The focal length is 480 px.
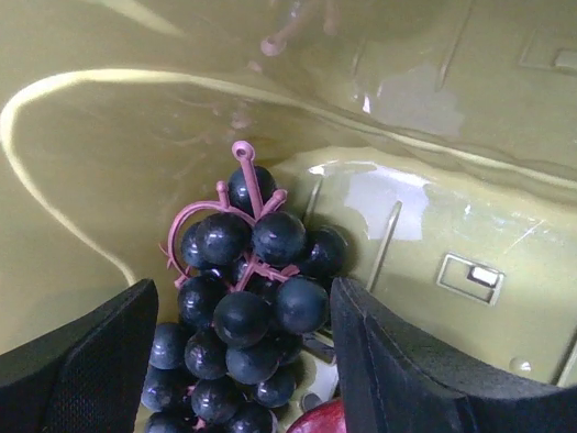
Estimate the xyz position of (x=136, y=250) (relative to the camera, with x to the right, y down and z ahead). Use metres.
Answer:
(-0.055, 0.012, 0.171)

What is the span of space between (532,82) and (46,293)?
16.9cm

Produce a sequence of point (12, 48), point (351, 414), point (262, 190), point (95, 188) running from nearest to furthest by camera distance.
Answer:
1. point (12, 48)
2. point (351, 414)
3. point (95, 188)
4. point (262, 190)

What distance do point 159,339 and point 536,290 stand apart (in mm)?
133

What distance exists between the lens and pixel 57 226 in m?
0.142

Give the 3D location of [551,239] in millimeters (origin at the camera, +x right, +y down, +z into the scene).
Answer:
(79, 7, 146)

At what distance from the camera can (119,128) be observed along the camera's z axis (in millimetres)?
126

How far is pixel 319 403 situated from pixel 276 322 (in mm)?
49

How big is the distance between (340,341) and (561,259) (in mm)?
71

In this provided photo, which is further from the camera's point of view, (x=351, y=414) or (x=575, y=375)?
(x=575, y=375)

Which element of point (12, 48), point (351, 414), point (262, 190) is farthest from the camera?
point (262, 190)

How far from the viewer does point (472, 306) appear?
0.157m

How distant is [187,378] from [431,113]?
13.8 centimetres

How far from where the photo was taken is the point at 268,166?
7.18 inches

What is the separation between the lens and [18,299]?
0.142 metres

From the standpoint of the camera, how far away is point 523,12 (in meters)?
0.154

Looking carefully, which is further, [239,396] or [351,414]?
[239,396]

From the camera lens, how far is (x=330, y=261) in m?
0.167

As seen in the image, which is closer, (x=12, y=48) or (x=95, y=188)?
(x=12, y=48)

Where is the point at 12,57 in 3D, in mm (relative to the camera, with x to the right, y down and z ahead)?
(-56, -32, 94)

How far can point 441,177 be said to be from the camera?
16.0cm

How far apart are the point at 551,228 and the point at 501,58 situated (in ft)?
0.184

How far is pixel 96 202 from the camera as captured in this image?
0.147 metres
